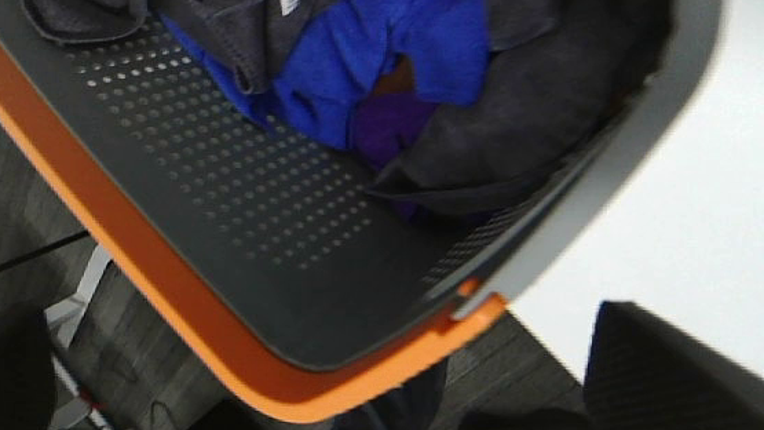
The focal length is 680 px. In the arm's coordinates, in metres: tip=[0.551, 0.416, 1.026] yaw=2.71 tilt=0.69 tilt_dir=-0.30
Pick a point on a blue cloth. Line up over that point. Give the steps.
Blue cloth: pixel (432, 13)
Where the gripper would land: (659, 73)
Gap right in the picture ≈ -0.107 m
Gap up in the picture ≈ 0.008 m
Picture right, in the arm's axes = (cos(yaw), sin(yaw)) = (cos(2.71), sin(2.71)) = (-0.908, 0.418)
Picture up, in the arm's axes = (-sin(yaw), cos(yaw)) = (-0.418, -0.908)
Move = gap right × picture right + gap up × picture up = -0.107 × (-0.908, 0.418) + 0.008 × (-0.418, -0.908) = (0.094, -0.052) m
Target = tip + move = (0.551, 0.416) + (0.094, -0.052) = (0.645, 0.364) m
Distance to move = √(0.094² + (-0.052)²) = 0.107 m
Lined up before moving (within 0.02 m)? 0.107 ≥ 0.02, so no
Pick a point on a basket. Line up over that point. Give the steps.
Basket: pixel (227, 175)
Where the gripper would land: (659, 73)
Gap right in the picture ≈ -0.194 m
Gap up in the picture ≈ -0.086 m
Picture right, in the arm's axes = (cos(yaw), sin(yaw)) = (cos(2.71), sin(2.71)) = (-0.908, 0.418)
Picture up, in the arm's axes = (-sin(yaw), cos(yaw)) = (-0.418, -0.908)
Move = gap right × picture right + gap up × picture up = -0.194 × (-0.908, 0.418) + (-0.086) × (-0.418, -0.908) = (0.212, -0.003) m
Target = tip + move = (0.551, 0.416) + (0.212, -0.003) = (0.763, 0.413) m
Distance to move = √(0.212² + (-0.003)²) = 0.212 m
Lined up before moving (within 0.02 m)? 0.212 ≥ 0.02, so no
